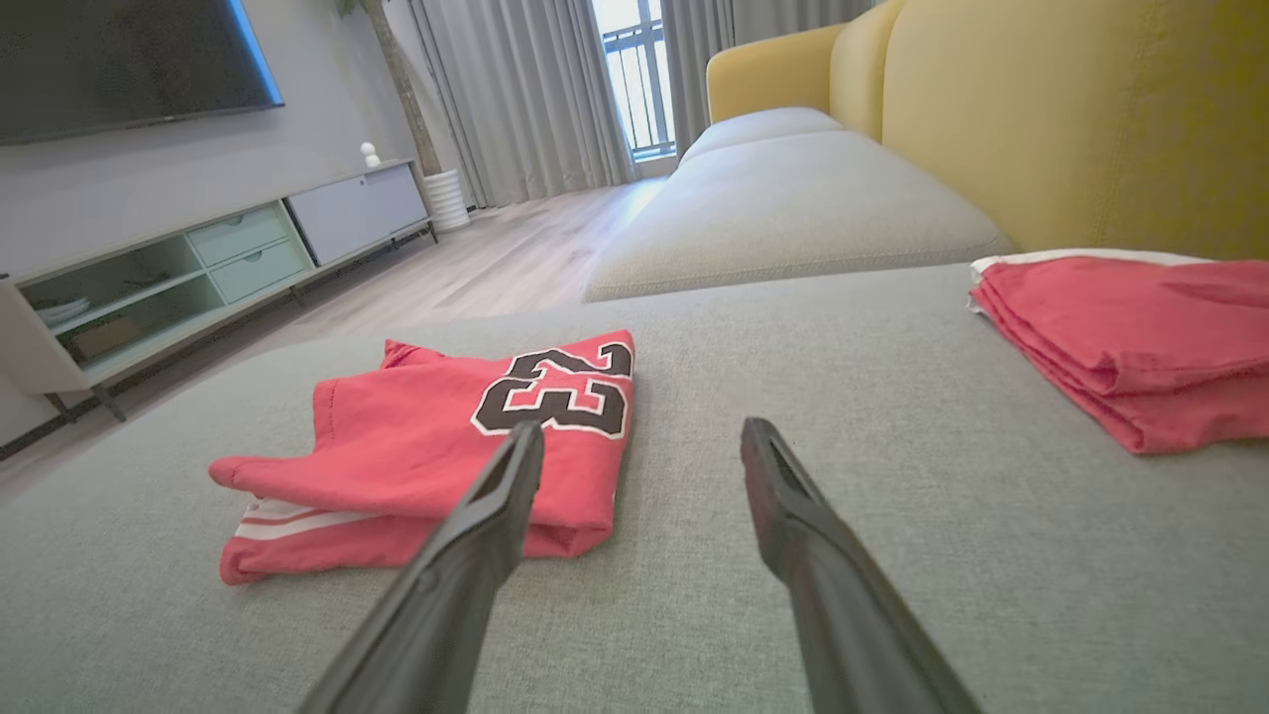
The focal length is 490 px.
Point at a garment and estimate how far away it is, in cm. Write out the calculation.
Location: (436, 447)
Edges: (208, 470), (628, 436)
Span in pixels = sqrt((628 - 208)^2 + (470 - 436)^2) = 421 px
Actual span ≈ 21.5 cm
Depth = focal length * actual span / span in pixels = 490 * 21.5 / 421 = 25.0 cm
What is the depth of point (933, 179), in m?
0.75
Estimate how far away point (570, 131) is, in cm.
355.7
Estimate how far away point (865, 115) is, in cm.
145.1
